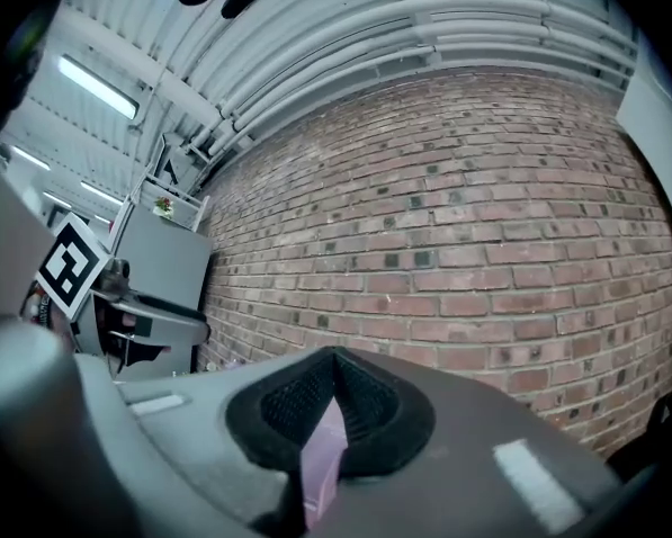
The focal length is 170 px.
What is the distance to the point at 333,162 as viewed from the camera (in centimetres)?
66.5

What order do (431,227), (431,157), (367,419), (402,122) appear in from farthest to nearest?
(402,122) > (431,157) > (431,227) > (367,419)

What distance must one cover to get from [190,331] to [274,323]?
0.461 meters

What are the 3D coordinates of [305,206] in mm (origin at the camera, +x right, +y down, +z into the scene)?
(-124, -256, 664)

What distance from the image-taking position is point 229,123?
1003 millimetres

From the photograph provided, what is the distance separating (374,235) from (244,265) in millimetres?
623

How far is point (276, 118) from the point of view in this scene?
117.6 centimetres

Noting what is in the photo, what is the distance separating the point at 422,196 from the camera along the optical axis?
1.460 ft

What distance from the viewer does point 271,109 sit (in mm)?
899

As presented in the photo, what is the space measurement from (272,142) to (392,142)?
100.7cm

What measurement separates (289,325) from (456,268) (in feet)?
1.690

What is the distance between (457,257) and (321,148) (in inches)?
30.90

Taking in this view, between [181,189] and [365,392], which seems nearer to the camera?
[365,392]

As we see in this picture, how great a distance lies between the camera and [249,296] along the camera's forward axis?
0.686 metres

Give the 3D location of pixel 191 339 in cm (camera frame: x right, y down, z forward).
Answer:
(-15.5, 7.7, 14.4)

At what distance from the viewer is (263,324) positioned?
0.602 meters

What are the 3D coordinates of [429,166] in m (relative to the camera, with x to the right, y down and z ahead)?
(0.301, -0.327, 0.455)

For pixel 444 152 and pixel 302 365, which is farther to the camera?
pixel 444 152

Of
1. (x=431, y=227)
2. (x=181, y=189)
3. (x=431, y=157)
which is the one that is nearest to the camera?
(x=431, y=227)

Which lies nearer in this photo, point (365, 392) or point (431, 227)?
point (365, 392)

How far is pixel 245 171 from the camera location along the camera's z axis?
114.2 cm

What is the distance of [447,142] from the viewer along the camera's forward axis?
442 millimetres

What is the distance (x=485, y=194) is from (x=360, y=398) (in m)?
0.557
